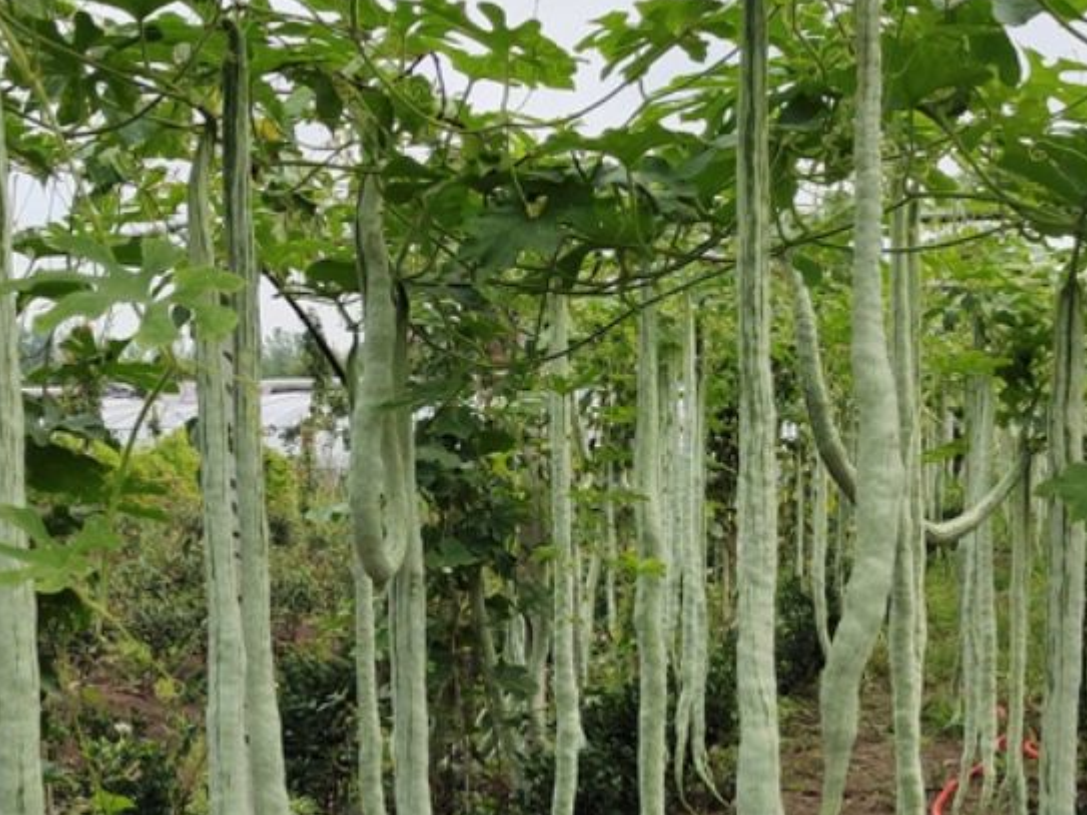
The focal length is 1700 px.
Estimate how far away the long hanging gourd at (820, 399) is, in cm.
209.4
